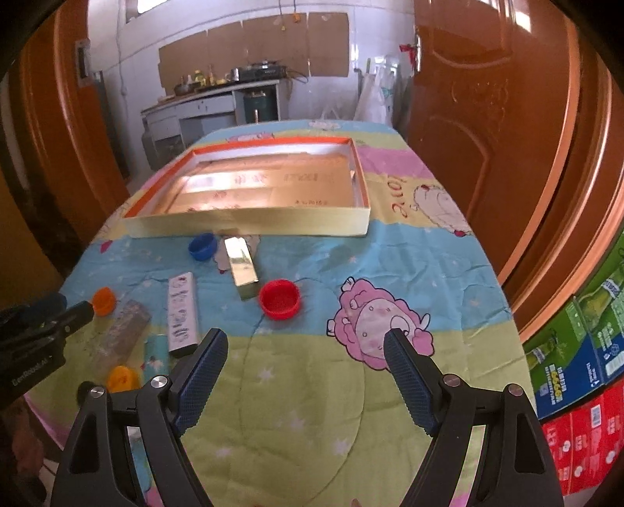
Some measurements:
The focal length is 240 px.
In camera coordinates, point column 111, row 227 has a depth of 28.0 centimetres.
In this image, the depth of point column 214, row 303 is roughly 18.8 centimetres.
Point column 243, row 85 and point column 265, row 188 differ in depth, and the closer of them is point column 265, row 188.
